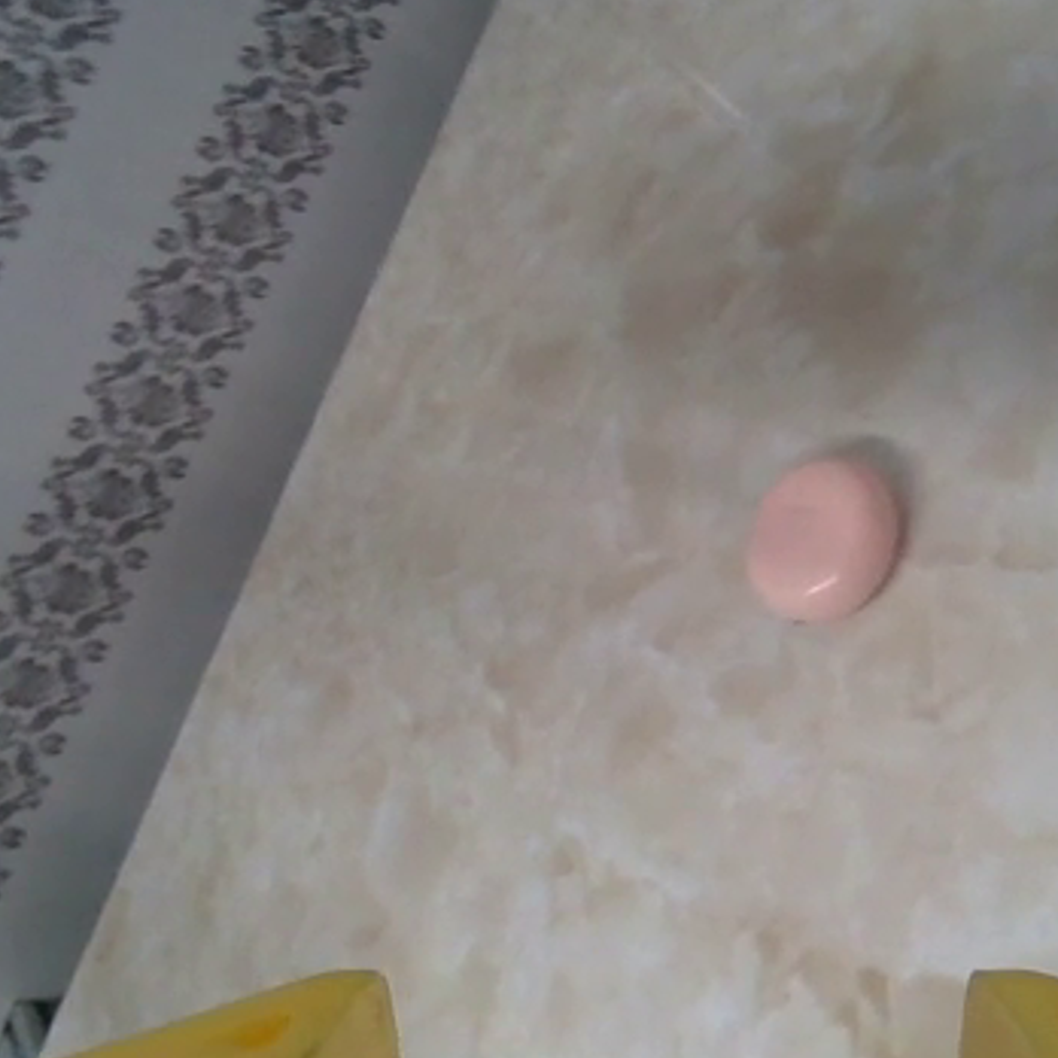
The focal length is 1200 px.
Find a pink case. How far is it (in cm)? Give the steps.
Pixel: (825, 536)
Endpoints: (826, 454), (826, 621)
Apparent size = 621 - 454 = 167 px
Actual size ≈ 4.8 cm
Distance = focal length · actual size / apparent size = 1200 · 4.8 / 167 = 34.5 cm
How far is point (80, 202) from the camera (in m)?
0.662
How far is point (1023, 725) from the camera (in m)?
0.290
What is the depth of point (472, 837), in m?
0.436
